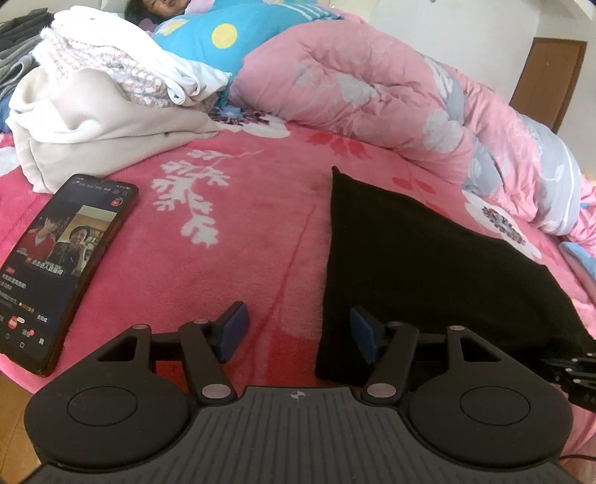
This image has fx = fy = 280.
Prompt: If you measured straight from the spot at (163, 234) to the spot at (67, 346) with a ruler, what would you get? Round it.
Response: 0.10 meters

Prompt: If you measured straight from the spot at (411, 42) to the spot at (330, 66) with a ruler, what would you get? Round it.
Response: 2.16 meters

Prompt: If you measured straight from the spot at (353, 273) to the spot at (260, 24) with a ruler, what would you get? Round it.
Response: 0.51 meters

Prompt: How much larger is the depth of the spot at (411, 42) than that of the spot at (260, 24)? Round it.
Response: 1.39 meters

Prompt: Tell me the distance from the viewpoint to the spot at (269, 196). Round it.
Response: 0.26 meters

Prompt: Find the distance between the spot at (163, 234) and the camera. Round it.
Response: 0.18 meters

